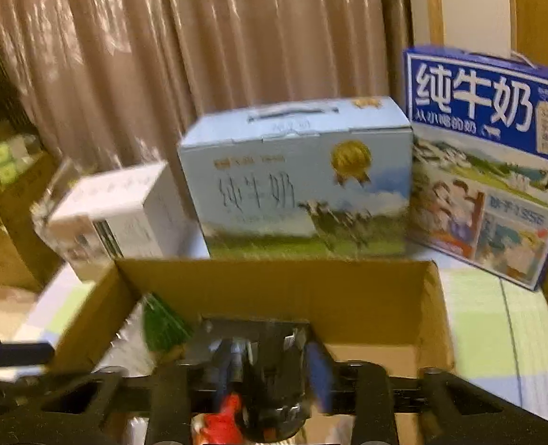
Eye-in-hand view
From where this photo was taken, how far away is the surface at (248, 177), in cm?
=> 42.2 cm
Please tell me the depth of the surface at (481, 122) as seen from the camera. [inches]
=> 13.7 in
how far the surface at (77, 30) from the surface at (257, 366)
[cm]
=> 164.4 cm
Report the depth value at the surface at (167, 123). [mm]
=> 1470 mm
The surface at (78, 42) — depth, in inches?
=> 48.9 in
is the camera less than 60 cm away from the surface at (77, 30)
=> No
